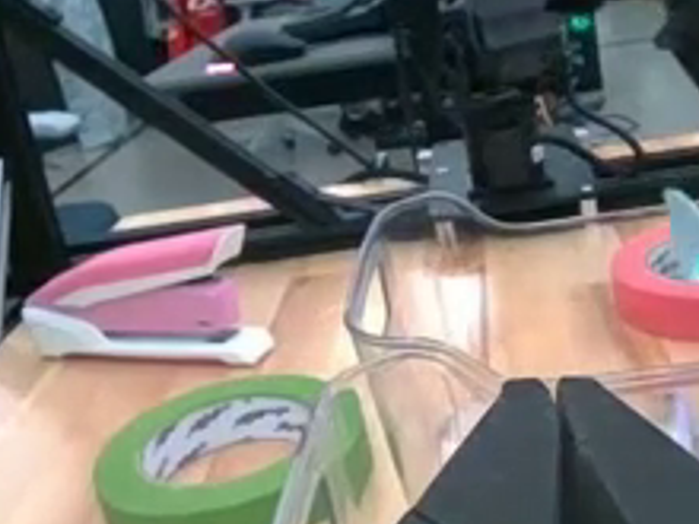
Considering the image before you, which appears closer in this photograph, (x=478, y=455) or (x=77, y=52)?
(x=478, y=455)

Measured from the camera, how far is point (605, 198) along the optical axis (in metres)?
0.742

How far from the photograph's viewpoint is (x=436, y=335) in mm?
601

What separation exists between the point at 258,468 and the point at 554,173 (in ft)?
1.269

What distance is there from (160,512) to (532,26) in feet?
1.379

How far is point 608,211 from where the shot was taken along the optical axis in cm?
74.2

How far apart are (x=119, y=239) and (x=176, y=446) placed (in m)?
0.390

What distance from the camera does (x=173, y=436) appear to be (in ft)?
1.648

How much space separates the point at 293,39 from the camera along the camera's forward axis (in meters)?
1.315

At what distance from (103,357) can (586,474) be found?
2.002ft

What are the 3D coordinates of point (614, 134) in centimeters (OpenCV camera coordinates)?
(22.3, -10.6, 84.3)

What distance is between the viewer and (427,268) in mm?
704

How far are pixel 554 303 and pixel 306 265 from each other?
211 mm

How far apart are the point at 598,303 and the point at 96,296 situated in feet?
0.994

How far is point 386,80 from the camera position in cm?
121.1

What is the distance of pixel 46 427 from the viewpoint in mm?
591

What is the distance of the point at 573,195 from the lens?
2.408 ft

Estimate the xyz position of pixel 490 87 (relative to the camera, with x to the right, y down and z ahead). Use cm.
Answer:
(10.2, -12.4, 72.6)

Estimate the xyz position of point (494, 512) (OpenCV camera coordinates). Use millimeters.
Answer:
(11, 18, 74)
